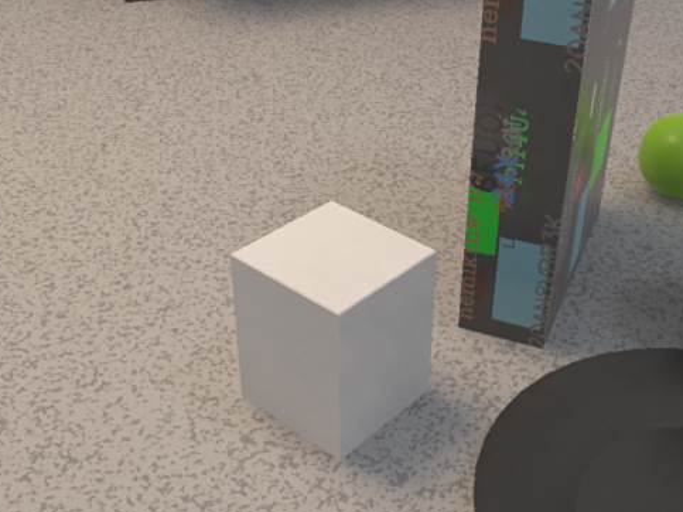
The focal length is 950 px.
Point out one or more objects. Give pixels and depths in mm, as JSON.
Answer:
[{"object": "box", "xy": [334, 324], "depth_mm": 461}]

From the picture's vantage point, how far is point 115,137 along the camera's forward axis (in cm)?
82.4

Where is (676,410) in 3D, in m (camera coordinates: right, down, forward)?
(0.191, 0.088, 0.526)

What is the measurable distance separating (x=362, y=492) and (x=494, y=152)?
7.80 inches

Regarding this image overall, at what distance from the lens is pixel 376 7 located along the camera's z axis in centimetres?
110.4

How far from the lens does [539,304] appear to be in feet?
1.862

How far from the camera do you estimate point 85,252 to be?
679 mm

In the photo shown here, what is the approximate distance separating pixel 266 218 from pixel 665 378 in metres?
0.317

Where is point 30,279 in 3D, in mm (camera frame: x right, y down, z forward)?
(-204, 15, 653)

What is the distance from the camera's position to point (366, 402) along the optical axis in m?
0.507

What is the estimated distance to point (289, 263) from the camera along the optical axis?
49.1 cm

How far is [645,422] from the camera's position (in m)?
0.522

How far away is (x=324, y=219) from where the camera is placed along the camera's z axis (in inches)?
20.73
